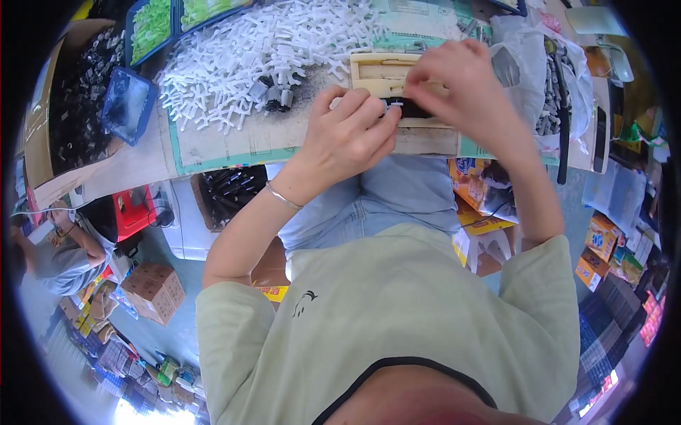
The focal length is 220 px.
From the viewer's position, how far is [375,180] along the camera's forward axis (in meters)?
0.35

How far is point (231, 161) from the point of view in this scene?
10.50 inches

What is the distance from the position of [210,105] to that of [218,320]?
278 mm

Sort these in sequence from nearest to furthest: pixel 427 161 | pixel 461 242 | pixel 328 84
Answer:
pixel 328 84, pixel 427 161, pixel 461 242

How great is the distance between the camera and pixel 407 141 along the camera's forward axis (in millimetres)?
256

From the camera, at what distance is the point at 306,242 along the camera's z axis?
399 millimetres

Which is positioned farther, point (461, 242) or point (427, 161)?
point (461, 242)

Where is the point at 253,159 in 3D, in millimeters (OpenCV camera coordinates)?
(-120, -70, 266)

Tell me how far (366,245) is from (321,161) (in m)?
0.12

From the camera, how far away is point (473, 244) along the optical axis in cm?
69.5

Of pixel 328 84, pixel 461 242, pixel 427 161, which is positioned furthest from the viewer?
pixel 461 242

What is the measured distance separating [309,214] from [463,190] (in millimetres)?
639

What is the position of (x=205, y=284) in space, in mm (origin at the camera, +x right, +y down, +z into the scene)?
(-204, 106, 260)

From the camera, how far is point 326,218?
373 mm

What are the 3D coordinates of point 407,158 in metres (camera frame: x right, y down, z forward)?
(0.089, -0.077, 0.293)

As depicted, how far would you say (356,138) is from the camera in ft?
0.61

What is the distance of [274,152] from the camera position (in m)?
0.26

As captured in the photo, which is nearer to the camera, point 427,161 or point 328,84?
point 328,84

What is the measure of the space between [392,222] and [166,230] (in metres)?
1.01

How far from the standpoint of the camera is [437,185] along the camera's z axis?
0.33 m

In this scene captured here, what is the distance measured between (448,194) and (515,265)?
0.18m

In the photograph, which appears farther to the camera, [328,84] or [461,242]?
[461,242]

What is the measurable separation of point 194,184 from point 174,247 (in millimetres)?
470
